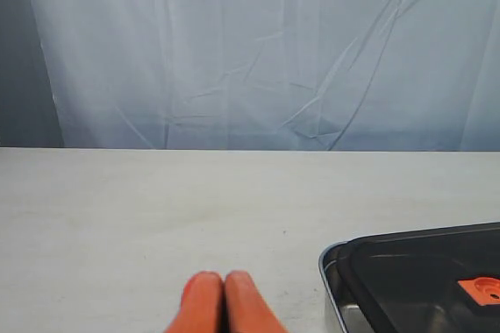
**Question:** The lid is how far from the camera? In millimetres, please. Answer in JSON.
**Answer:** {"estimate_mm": 388}

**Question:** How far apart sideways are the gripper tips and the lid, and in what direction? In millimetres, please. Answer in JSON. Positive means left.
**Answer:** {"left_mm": -182}

